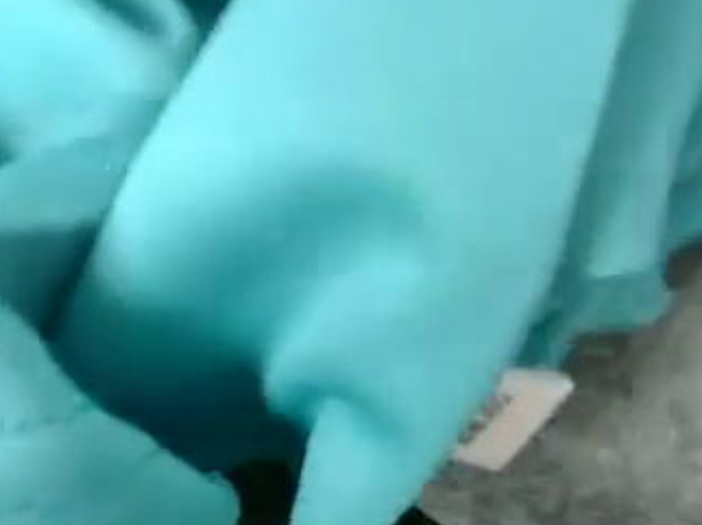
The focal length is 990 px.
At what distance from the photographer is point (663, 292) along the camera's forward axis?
13.2 centimetres

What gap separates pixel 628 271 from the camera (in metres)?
0.125

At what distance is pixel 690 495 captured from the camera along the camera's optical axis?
0.452ft

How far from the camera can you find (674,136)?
0.122 meters

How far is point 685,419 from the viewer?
0.137 m

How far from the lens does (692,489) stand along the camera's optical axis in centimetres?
13.8

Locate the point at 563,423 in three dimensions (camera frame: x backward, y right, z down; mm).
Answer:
(-137, 30, 22)

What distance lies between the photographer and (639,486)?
0.138 m

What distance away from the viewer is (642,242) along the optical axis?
0.124 meters

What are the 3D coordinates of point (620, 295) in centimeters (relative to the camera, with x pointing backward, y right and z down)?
(-12.7, 3.4, 0.4)

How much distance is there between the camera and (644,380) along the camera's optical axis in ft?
0.448
